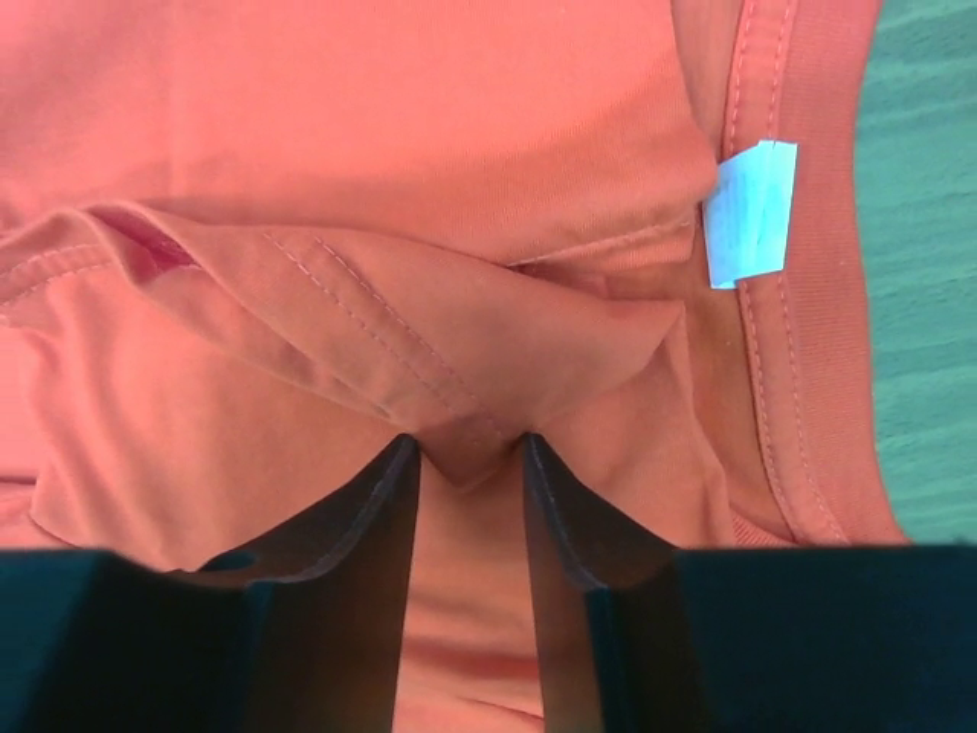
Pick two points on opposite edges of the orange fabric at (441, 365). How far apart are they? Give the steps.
True span ≈ 21.2 cm
Endpoints: (22, 365), (867, 365)
Apparent span = 867 - 22 = 845 px
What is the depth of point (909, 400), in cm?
15.2
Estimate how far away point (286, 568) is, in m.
0.071
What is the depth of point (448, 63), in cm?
13.2
